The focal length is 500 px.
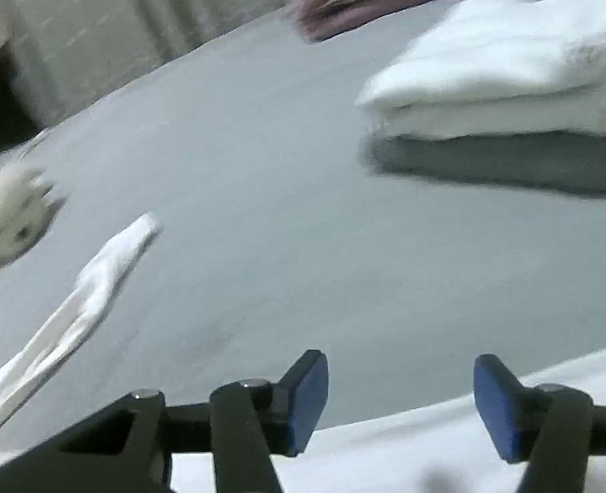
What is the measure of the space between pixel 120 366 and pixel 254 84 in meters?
0.557

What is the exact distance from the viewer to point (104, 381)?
1.097ft

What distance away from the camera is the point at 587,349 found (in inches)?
7.47

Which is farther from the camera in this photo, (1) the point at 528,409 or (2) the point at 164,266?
(2) the point at 164,266

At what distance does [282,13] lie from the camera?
1.319 meters

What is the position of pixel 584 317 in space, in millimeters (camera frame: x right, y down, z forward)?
(130, 34, 203)

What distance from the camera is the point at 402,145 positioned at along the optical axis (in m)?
0.350

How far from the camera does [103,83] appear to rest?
236.5 centimetres

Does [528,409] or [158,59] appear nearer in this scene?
[528,409]

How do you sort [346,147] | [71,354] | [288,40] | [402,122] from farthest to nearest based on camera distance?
[288,40], [346,147], [71,354], [402,122]

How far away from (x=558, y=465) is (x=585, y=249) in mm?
209

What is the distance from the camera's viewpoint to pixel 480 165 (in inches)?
12.15

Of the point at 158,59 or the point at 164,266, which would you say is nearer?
the point at 164,266

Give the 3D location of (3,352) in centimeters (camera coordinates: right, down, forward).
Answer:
(-32.3, 10.8, 45.1)

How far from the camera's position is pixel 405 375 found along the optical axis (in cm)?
23.0

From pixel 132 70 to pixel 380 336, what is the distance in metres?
2.469

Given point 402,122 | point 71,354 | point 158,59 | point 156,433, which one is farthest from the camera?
point 158,59

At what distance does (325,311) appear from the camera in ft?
0.955

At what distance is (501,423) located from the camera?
9.2 cm

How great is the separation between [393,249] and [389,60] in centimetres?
37.9

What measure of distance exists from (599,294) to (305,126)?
15.32 inches

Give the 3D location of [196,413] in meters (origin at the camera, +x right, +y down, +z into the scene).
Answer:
(-0.022, 0.033, 0.095)

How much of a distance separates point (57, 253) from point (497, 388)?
0.608 meters
